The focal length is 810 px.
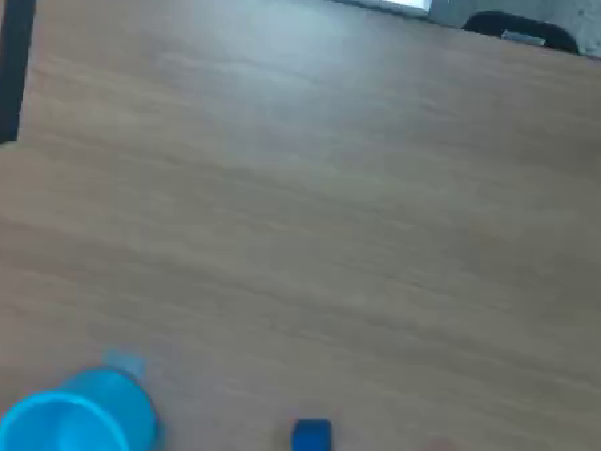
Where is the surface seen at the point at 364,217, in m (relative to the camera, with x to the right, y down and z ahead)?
(0.046, -0.006, 0.583)

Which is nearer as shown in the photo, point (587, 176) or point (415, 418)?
point (587, 176)

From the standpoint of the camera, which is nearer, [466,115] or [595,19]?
[466,115]

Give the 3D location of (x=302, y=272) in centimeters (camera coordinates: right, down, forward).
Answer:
(0.1, 3.4, 59.8)

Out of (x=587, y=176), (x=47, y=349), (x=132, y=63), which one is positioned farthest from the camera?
(x=47, y=349)

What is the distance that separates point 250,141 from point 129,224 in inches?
4.42

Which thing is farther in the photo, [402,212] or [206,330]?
[206,330]

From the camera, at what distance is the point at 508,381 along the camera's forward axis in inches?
23.12

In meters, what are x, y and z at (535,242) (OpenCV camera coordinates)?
(0.165, 0.012, 0.566)

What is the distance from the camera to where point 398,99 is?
564 mm

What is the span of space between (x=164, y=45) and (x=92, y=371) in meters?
0.252

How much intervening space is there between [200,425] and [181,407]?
0.064 ft

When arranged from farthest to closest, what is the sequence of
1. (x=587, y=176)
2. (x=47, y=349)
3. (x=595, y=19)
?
(x=595, y=19), (x=47, y=349), (x=587, y=176)

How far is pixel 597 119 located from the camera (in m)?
0.544

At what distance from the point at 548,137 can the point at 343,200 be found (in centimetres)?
14.9

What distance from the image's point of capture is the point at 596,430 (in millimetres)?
583

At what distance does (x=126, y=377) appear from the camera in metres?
0.634

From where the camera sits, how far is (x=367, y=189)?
579 millimetres

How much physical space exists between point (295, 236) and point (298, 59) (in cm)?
12.7

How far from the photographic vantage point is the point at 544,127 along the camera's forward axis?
55.1 centimetres

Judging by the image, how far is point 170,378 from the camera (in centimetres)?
63.2

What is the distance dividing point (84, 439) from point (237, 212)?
219 mm

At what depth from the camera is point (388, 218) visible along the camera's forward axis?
0.580 meters
